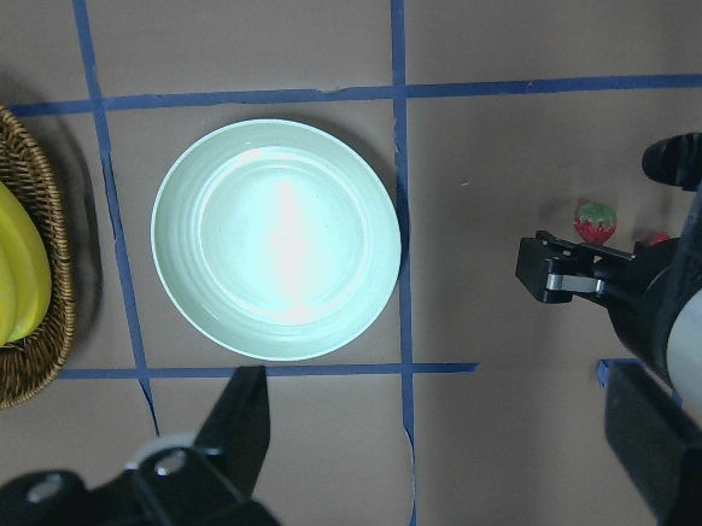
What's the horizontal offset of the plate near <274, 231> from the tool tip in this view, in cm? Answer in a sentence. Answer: The off-center distance of the plate near <274, 231> from the gripper centerline is 11.8 centimeters to the left.
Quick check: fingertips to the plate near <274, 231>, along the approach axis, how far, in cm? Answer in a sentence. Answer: For the fingertips to be even with the plate near <274, 231>, the arm must advance 30.5 centimeters.
